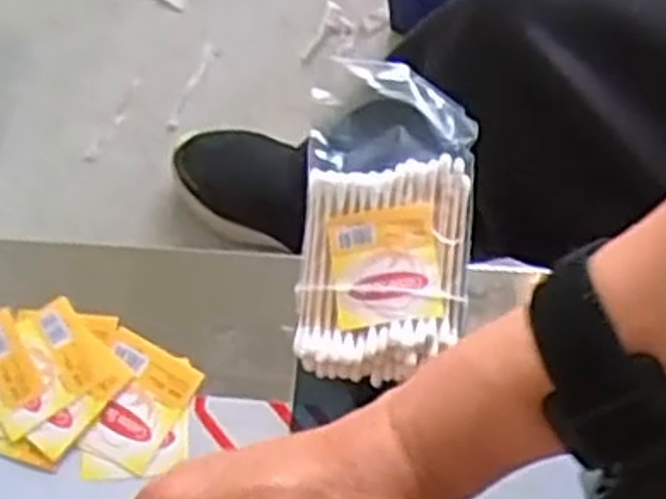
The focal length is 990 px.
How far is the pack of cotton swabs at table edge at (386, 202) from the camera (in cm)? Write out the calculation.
Edges: (400, 63), (373, 386)
Physical span ≈ 12.3 cm
Span in pixels = sqrt((400 - 373)^2 + (386 - 63)^2) = 324 px
Depth = focal length * physical span / span in pixels = 990 * 12.3 / 324 = 37.6 cm
